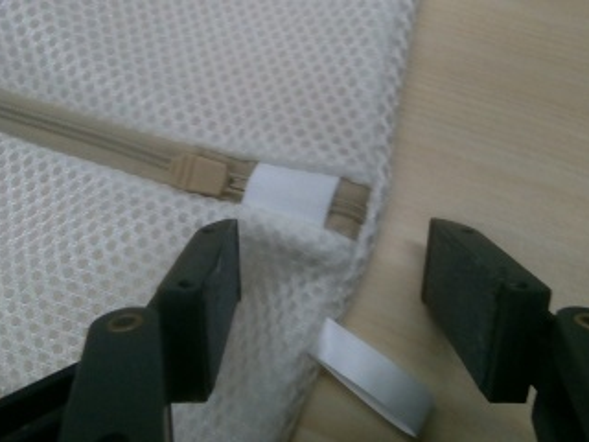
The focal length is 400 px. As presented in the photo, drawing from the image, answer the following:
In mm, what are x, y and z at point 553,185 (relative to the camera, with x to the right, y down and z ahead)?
(79, -11, 121)

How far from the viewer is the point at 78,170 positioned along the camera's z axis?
119 millimetres

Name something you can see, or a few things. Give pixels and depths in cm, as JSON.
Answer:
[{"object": "zipper slider", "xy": [194, 170], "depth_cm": 11.1}, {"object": "white tag", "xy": [370, 374], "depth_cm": 9.0}]

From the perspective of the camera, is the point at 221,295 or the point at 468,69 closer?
the point at 221,295

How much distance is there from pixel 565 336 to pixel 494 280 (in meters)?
0.013

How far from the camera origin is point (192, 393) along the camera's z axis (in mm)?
70

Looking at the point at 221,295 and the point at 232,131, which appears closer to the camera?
the point at 221,295

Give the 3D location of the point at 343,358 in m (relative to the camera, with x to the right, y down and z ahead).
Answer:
(0.011, 0.032, 0.092)

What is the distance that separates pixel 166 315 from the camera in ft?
0.224

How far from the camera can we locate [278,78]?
120 mm

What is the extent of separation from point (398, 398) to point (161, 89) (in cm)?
10.9

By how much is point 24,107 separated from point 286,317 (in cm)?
11.1

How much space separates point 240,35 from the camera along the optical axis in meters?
0.129

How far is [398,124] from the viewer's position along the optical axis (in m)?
0.116

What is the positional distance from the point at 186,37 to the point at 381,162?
0.255 feet

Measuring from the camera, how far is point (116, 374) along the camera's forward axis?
0.183ft

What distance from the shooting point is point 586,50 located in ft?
0.422
